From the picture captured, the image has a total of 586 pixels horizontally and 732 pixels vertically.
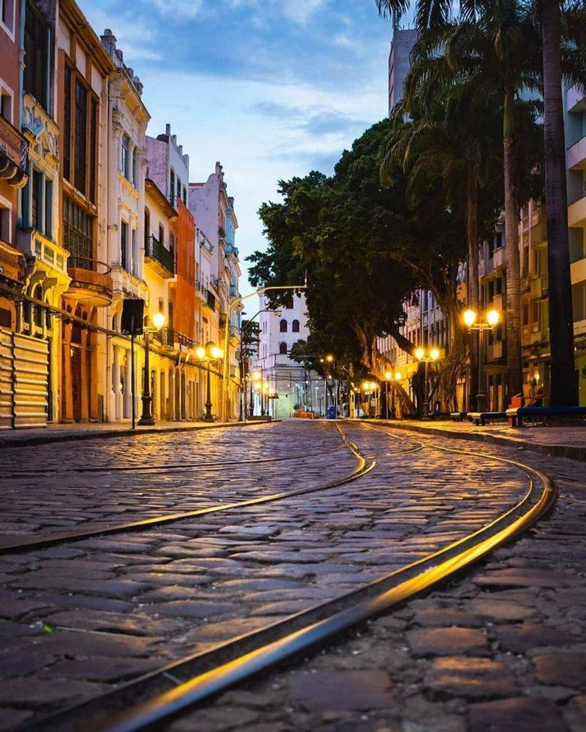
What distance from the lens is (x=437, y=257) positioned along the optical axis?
132 feet

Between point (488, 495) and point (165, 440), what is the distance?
13.6m

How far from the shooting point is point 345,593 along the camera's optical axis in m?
3.69

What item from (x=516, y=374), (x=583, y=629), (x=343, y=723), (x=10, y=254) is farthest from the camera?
(x=516, y=374)

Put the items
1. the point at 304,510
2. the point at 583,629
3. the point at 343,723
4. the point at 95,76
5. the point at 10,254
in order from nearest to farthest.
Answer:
the point at 343,723 < the point at 583,629 < the point at 304,510 < the point at 10,254 < the point at 95,76

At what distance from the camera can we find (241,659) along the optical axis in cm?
271

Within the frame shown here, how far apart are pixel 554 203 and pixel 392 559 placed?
69.7 feet

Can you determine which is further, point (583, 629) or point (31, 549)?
point (31, 549)

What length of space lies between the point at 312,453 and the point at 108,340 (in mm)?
21285

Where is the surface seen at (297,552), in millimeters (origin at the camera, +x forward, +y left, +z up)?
(4941, -22, -953)

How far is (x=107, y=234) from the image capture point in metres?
36.2

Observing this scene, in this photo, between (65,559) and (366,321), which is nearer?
(65,559)

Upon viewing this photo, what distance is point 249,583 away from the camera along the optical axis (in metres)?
4.07

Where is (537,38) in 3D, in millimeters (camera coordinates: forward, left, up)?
(28906, -7313, 9794)

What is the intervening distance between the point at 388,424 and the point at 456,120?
13.0 m

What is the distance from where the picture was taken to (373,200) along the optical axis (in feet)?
131

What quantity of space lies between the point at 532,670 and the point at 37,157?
26728 millimetres

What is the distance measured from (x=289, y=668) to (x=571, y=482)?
7.27 meters

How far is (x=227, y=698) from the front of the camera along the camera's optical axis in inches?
95.0

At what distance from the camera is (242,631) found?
3.18 metres

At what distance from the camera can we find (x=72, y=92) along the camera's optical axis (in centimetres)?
3222

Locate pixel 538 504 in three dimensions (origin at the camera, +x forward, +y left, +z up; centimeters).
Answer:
(691, -175, -99)
